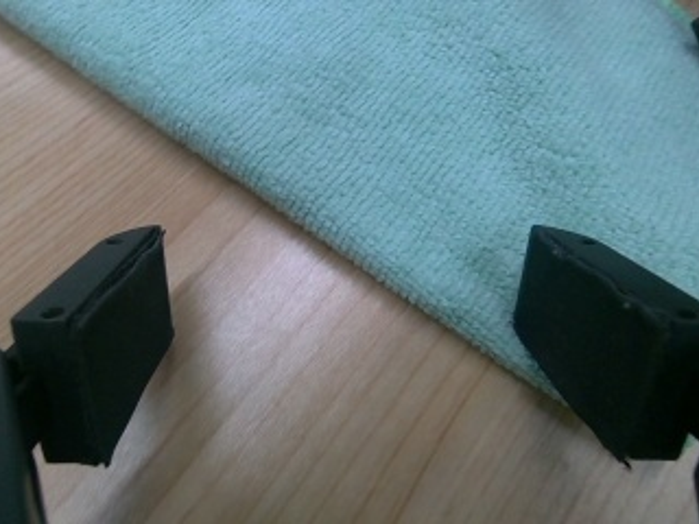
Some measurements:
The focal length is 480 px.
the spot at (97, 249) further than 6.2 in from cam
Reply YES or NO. NO
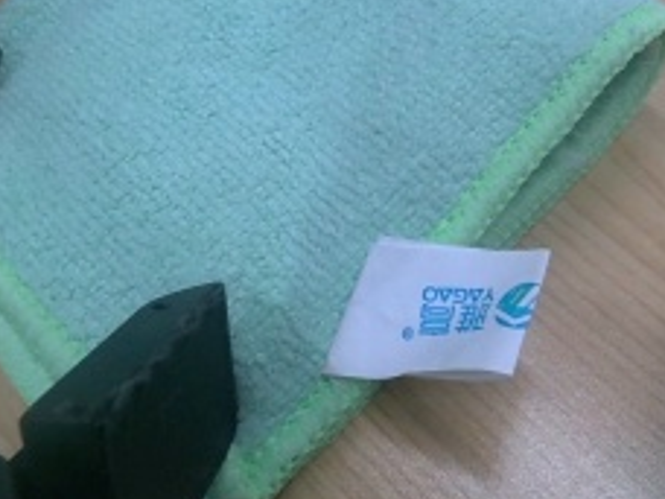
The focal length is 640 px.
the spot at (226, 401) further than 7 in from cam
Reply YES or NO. NO
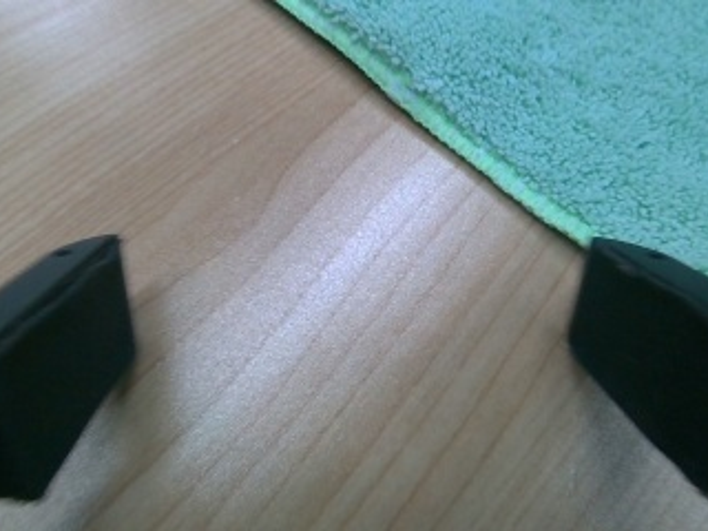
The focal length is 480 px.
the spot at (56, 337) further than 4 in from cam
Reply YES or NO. NO
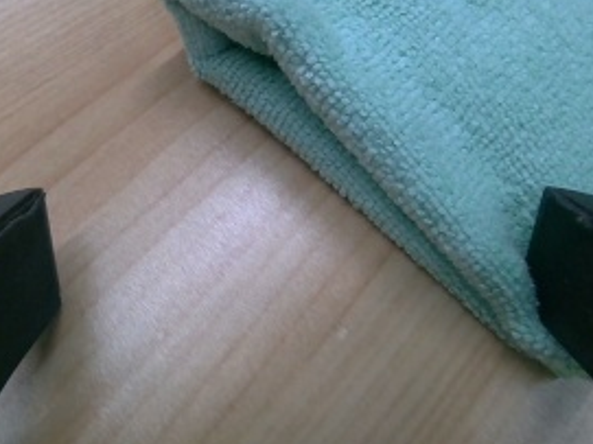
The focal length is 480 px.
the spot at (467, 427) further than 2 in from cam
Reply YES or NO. YES
